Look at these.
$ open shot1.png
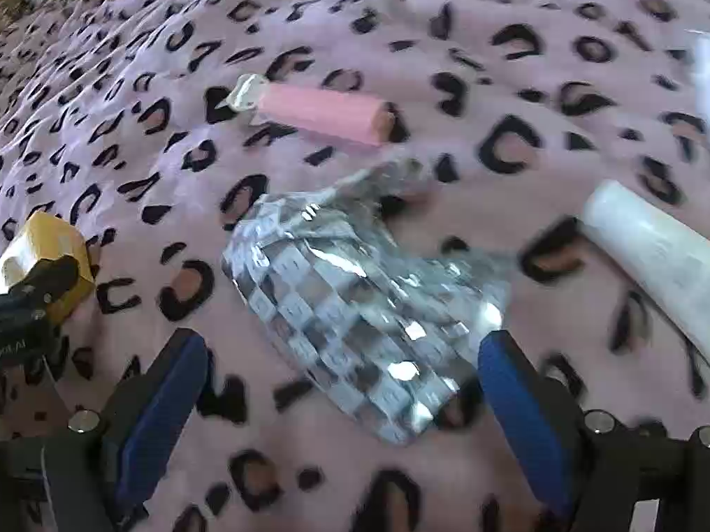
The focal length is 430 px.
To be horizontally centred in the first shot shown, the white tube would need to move left.
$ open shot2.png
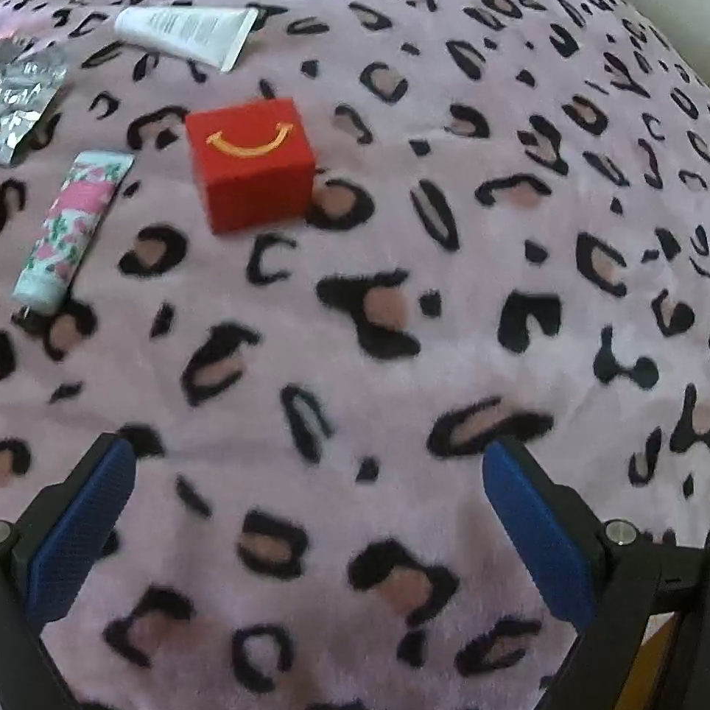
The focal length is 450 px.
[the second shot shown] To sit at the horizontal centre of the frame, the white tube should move right.
